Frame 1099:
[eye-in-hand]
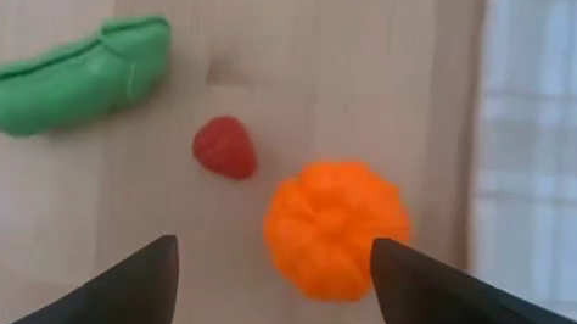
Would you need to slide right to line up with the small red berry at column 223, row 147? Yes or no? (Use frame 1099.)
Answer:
No.
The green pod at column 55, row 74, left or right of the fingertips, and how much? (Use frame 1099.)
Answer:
Centering the tool tip on the green pod at column 55, row 74 calls for a sideways translation of 8.6 cm left.
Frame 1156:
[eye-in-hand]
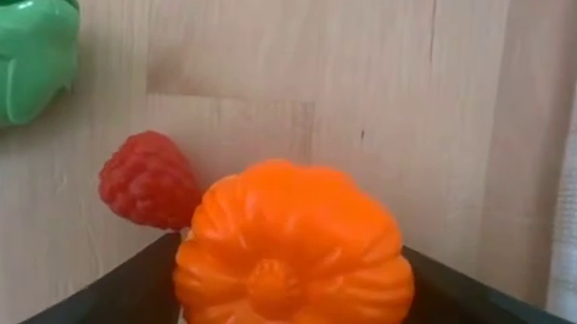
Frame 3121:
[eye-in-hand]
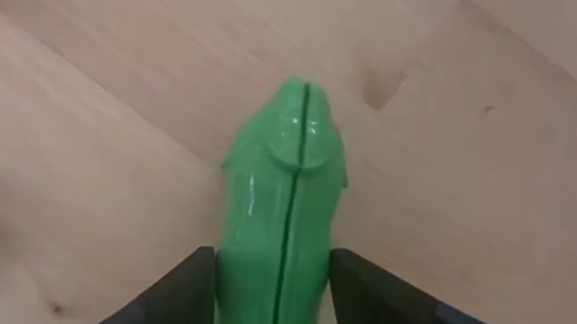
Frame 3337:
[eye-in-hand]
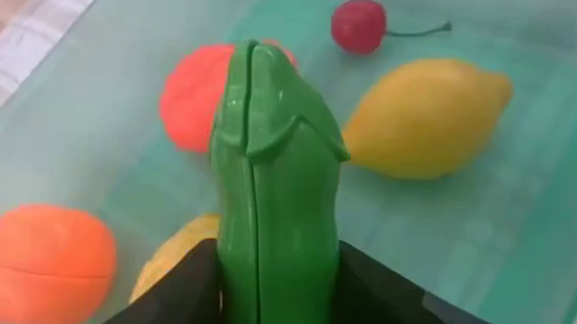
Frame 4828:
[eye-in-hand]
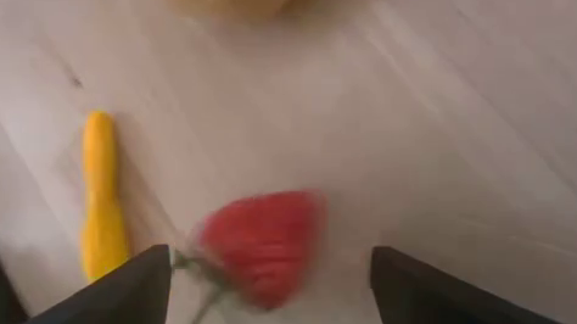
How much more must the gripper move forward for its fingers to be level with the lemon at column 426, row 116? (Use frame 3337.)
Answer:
Counting only the direction the gripper points, the lemon at column 426, row 116 is ahead of the jaw tips by 4.6 cm.
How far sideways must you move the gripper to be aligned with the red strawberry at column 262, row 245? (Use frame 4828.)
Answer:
To be in line with the red strawberry at column 262, row 245, the fingertips should slide 0.5 cm left.
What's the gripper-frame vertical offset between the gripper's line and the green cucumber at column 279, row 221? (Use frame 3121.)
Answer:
In the wrist camera image, the vertical offset of the green cucumber at column 279, row 221 from the gripper's pointing line is 1.2 cm up.
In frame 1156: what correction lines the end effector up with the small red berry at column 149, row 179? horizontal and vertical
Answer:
The in-plane displacement between the gripper axis and the small red berry at column 149, row 179 amounts to 3.3 cm left and 2.5 cm up.
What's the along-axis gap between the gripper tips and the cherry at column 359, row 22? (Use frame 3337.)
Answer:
Along the gripper's pointing direction, the cherry at column 359, row 22 lies ahead of the fingertips by 9.8 cm.
